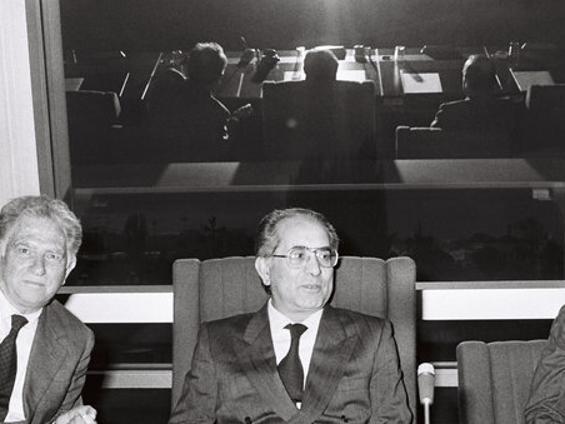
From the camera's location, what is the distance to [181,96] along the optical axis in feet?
17.2

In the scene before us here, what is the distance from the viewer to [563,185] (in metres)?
4.28

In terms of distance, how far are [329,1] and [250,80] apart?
547 millimetres

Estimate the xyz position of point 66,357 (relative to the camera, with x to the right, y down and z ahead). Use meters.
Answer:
(-0.61, 0.41, 2.69)

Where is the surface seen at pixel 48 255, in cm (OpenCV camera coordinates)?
(-65, 12, 268)

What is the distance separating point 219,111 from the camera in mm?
5251

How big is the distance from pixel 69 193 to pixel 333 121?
135cm

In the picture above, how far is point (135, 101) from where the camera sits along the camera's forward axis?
5.41m

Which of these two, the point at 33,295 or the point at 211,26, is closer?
the point at 33,295

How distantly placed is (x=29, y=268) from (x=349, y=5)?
2.52 metres

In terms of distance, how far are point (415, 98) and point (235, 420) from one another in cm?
289

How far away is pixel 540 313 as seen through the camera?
3.78 metres

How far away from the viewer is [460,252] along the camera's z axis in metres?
5.37

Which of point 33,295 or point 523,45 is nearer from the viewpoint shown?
point 33,295

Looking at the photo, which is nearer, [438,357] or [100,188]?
[438,357]

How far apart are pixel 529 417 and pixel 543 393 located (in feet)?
0.27

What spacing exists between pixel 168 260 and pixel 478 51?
2.20m

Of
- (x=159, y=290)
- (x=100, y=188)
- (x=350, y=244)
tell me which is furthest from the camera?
(x=100, y=188)

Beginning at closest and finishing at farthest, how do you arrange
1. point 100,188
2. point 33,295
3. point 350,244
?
1. point 33,295
2. point 350,244
3. point 100,188

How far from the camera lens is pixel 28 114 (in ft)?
12.9

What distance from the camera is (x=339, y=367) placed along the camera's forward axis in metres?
2.59

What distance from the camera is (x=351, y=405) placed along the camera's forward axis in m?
2.58

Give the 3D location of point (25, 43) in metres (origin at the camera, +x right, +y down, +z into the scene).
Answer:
(-1.01, -0.67, 3.82)
